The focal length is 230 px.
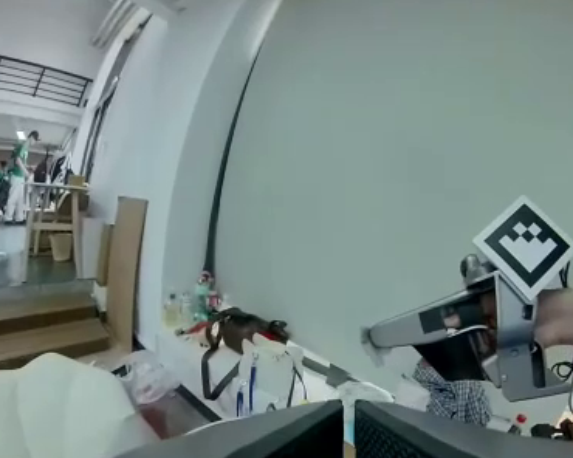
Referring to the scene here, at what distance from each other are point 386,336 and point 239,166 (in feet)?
3.988

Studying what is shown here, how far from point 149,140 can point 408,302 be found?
172.0 centimetres

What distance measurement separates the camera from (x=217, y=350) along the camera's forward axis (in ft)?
3.268

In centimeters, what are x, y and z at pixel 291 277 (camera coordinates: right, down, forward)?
(1.9, 20.4, 98.1)

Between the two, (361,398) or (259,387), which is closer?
(361,398)

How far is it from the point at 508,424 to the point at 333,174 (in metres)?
1.044

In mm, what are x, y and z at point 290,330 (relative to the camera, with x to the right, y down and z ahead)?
(4, 438, 965)

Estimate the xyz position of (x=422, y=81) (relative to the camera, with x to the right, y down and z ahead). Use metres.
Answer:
(0.449, -0.568, 0.724)

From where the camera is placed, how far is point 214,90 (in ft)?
4.011

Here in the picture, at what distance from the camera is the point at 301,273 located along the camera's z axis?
952mm

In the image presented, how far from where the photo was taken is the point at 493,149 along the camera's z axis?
1.814ft

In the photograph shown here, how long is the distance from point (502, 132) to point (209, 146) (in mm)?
1288

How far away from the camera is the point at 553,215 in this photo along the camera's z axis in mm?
412

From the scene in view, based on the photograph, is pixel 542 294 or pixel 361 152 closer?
pixel 542 294

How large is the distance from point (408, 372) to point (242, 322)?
744 mm

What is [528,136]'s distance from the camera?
48.2 centimetres

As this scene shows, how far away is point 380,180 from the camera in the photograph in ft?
2.568

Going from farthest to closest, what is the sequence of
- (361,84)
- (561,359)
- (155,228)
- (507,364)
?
(155,228) > (361,84) > (561,359) > (507,364)

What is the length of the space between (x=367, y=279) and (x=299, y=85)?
0.942 metres

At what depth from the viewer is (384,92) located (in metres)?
0.811

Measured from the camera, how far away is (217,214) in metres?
1.348

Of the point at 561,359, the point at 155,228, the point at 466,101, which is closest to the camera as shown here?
the point at 561,359

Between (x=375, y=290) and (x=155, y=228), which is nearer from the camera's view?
(x=375, y=290)
